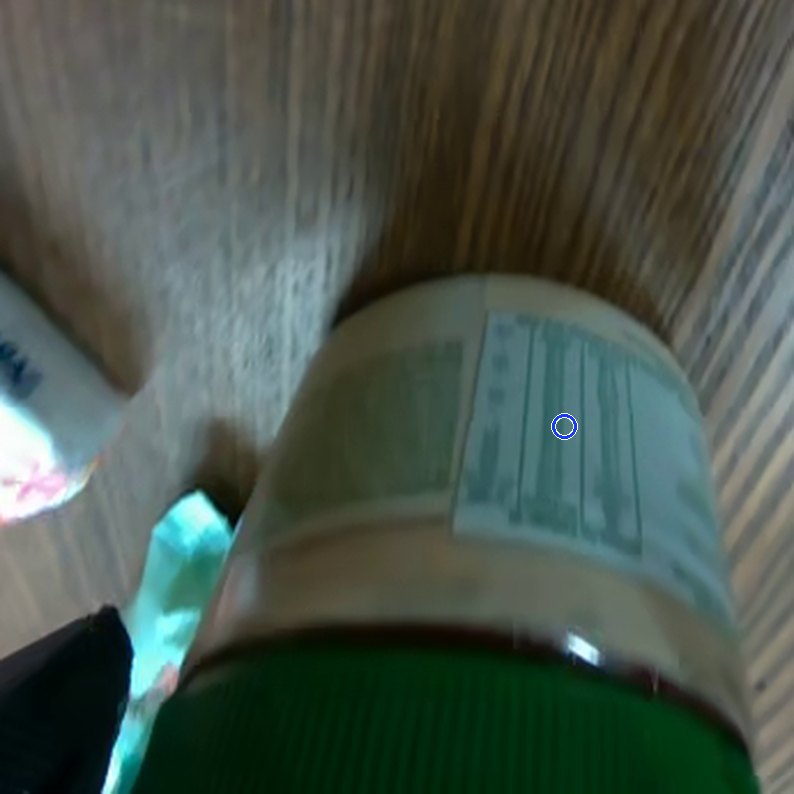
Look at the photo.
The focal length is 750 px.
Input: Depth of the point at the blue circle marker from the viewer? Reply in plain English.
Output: I'd say 83 millimetres.
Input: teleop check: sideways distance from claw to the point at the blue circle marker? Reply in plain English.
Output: Close to 9 millimetres to the right.
